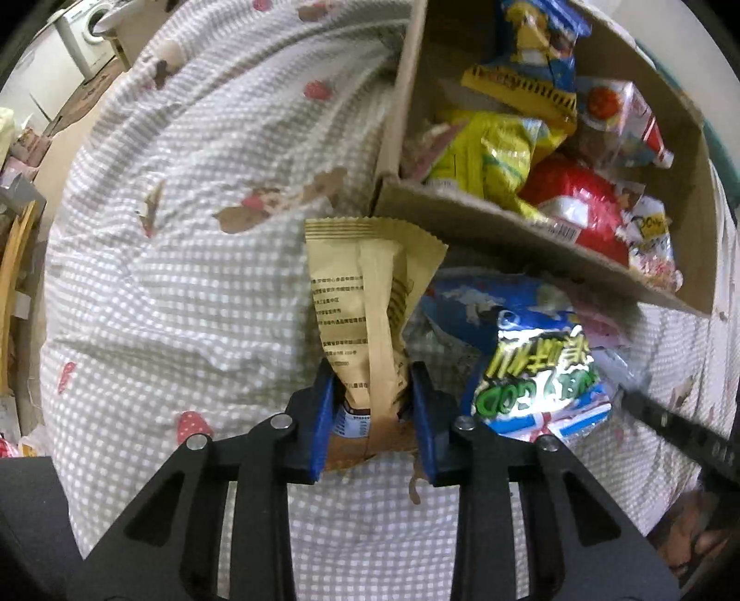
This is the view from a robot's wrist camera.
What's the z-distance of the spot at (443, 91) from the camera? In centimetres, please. 16.6 cm
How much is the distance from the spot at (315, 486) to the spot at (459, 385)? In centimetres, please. 9.1 cm
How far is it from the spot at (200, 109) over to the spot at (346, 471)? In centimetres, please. 26.8 cm
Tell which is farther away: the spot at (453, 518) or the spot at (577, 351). The spot at (453, 518)
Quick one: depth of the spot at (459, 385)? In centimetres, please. 13.7 cm
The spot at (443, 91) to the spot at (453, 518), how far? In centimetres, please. 28.4 cm
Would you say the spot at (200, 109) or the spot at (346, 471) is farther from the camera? The spot at (200, 109)
